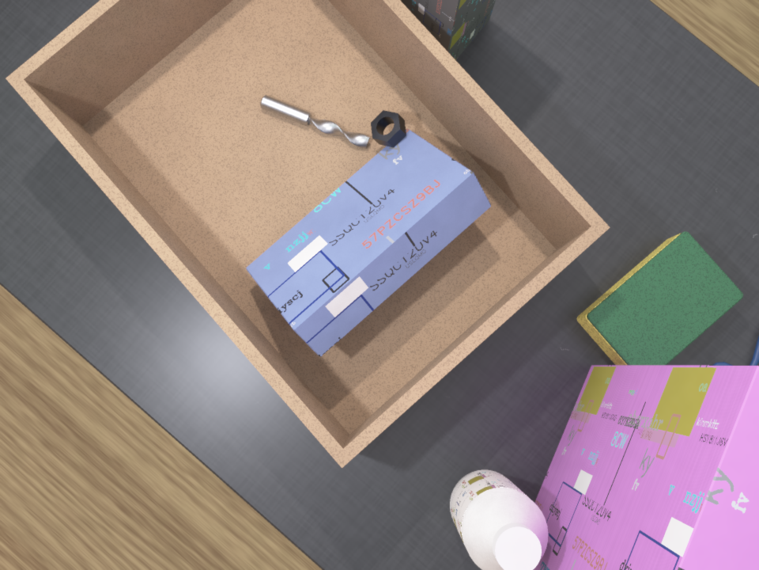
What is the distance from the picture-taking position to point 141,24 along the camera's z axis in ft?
2.115

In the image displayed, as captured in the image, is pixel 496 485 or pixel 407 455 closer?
pixel 496 485

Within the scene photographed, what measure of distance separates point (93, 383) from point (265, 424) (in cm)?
93.5

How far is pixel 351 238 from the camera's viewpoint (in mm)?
626

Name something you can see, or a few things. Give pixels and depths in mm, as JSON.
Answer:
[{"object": "nut", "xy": [383, 124], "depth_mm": 673}, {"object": "box", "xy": [368, 239], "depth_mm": 616}]

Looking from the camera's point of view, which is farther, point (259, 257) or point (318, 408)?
point (259, 257)

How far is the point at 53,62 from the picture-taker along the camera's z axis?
600 millimetres

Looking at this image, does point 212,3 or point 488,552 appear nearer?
point 488,552

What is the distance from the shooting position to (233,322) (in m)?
0.573

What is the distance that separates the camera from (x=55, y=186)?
2.314ft

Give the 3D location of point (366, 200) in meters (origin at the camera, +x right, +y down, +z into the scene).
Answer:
(-0.011, -0.068, 0.645)

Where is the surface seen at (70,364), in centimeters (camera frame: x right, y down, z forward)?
(-58.6, 15.1, 150.8)

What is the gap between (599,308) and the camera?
65.3 centimetres

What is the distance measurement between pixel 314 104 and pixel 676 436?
0.426 metres

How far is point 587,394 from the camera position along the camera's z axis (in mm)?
659

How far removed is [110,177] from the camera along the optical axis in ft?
1.945

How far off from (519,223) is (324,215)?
0.173 metres

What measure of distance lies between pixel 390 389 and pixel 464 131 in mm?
228
